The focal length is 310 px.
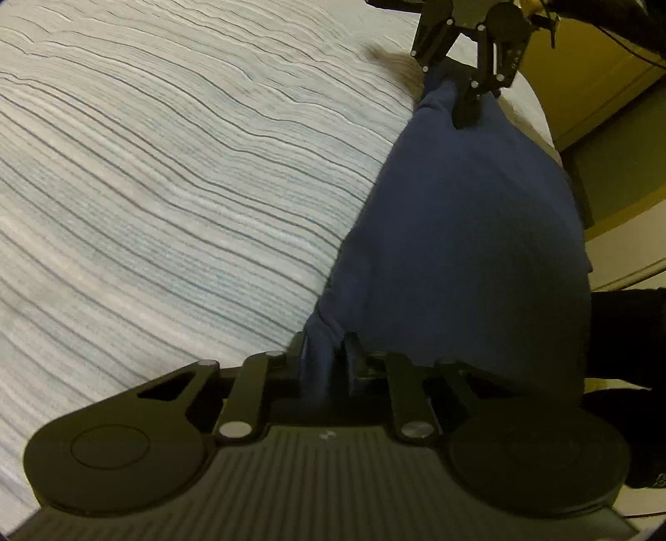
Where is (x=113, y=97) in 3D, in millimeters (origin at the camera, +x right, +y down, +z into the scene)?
(-167, -138, 165)

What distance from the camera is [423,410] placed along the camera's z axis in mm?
71

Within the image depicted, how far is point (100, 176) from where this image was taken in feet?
0.49

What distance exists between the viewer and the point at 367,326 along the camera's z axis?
17.9cm

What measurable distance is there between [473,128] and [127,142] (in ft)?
1.01

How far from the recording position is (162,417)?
2.54 inches

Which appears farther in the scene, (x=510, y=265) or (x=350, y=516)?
(x=510, y=265)

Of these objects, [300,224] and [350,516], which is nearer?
[350,516]

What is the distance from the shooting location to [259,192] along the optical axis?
192 millimetres

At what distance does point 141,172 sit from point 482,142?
0.31 m

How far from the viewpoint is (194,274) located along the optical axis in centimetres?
16.1

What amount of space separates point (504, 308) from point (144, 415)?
24.7cm

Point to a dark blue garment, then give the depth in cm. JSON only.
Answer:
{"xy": [458, 233], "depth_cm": 23.3}

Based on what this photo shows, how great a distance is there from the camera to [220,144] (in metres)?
0.19

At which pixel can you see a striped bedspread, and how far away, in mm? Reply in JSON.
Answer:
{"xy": [167, 187], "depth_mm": 168}

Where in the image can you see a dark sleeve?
[624,333]

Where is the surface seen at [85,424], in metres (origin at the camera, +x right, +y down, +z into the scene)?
(-0.062, 0.037, 0.053)

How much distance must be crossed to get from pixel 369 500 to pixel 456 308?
18.0cm

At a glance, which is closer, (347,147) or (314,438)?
(314,438)

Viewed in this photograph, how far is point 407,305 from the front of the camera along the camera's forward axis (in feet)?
0.64
